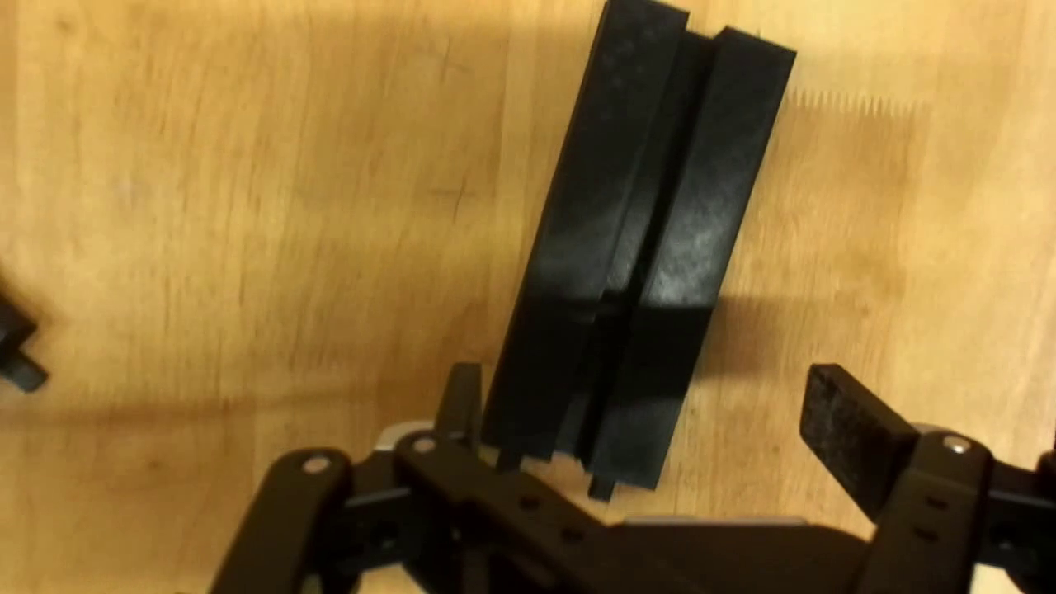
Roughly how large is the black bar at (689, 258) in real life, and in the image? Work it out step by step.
Physical span ≈ 14.9 cm
Edges: (622, 481), (757, 38)
Span in pixels = sqrt((757 - 622)^2 + (481 - 38)^2) = 463 px
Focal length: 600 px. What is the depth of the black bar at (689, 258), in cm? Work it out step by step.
Distance from the camera = focal length * physical span / span in pixels = 600 * 14.9 / 463 = 19.3 cm
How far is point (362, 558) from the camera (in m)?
0.113
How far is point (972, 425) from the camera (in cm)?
23.2
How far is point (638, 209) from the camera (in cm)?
19.8
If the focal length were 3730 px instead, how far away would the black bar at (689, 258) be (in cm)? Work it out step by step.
Distance from the camera = focal length * physical span / span in pixels = 3730 * 14.9 / 463 = 120.0 cm
